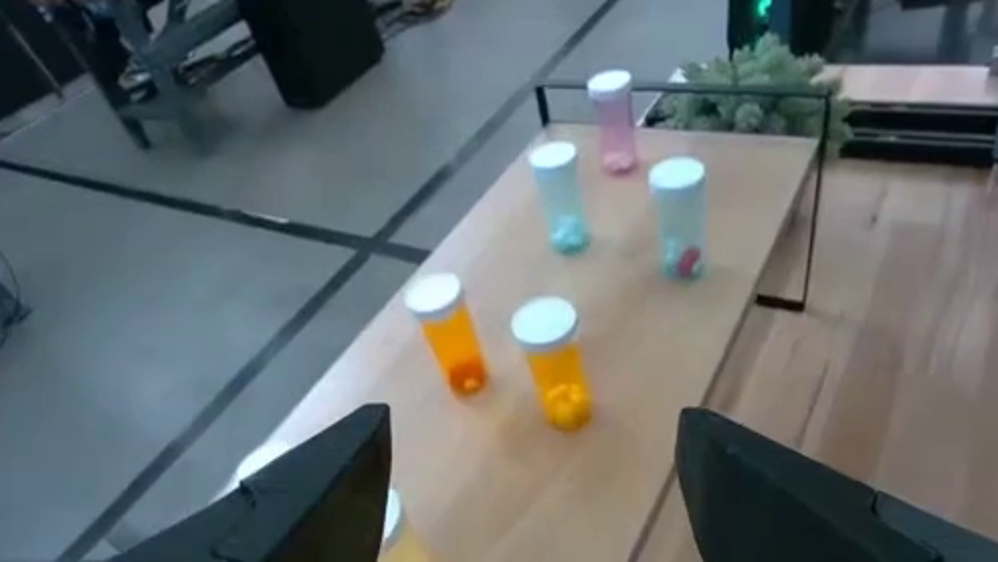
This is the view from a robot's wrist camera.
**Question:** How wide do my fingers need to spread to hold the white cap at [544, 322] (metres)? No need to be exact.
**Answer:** 0.03

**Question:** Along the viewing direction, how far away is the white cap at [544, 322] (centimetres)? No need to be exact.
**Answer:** 27

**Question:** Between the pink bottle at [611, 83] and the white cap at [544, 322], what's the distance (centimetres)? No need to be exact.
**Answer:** 21

